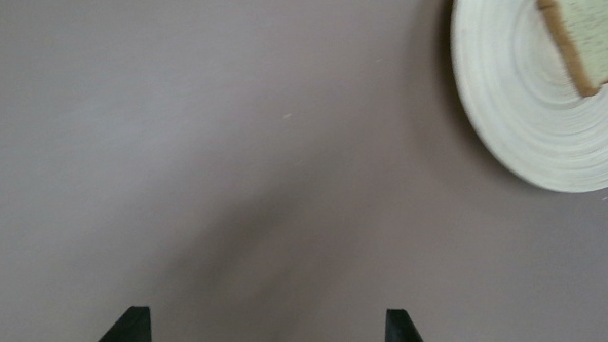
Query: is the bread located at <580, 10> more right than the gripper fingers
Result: Yes
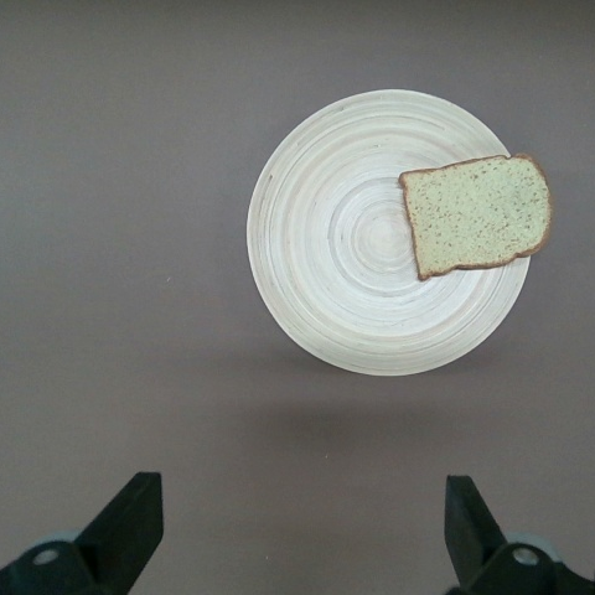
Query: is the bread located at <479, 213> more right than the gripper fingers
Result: Yes
